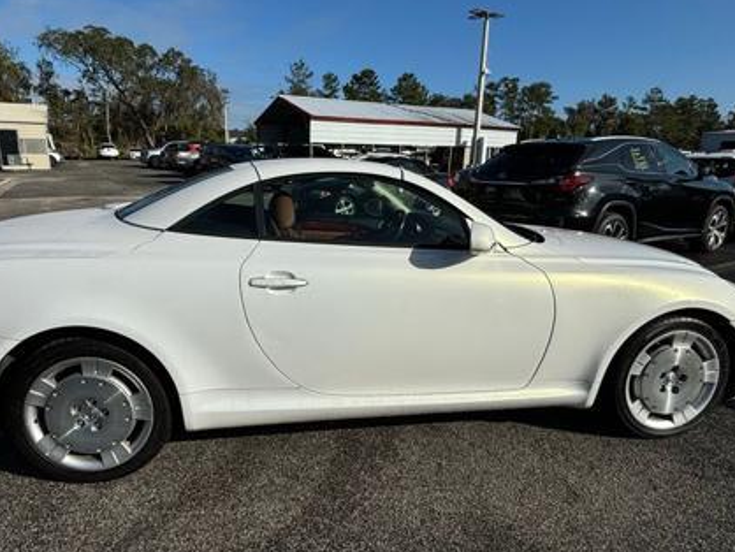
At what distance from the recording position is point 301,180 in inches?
109

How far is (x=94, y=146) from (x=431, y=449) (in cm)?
6585

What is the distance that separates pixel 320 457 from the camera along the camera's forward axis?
111 inches

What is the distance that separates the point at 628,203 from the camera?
7082 millimetres

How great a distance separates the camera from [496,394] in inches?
114

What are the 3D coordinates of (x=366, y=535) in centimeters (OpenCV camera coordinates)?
(-1, 106, 230)

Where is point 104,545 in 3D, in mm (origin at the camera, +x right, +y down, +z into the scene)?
(-1038, 1062, 2128)

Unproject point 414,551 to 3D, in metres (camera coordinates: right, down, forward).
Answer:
(0.18, 1.08, 2.24)

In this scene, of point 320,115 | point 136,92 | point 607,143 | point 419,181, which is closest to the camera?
point 419,181

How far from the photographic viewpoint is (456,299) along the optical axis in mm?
2702

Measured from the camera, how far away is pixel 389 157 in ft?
44.5

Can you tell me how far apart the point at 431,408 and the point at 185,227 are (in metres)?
1.49

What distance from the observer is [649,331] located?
3.04m

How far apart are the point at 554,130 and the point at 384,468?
7470 cm

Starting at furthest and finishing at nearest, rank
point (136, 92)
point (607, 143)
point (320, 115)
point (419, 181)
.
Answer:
1. point (136, 92)
2. point (320, 115)
3. point (607, 143)
4. point (419, 181)

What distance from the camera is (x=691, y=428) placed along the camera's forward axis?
10.7 ft

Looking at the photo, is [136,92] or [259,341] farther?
[136,92]

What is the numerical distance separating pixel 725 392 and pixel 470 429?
1428mm

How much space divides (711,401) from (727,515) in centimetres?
81

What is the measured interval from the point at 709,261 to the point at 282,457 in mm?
7350

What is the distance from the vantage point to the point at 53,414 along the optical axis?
7.86ft

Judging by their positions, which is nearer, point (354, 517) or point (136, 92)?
point (354, 517)
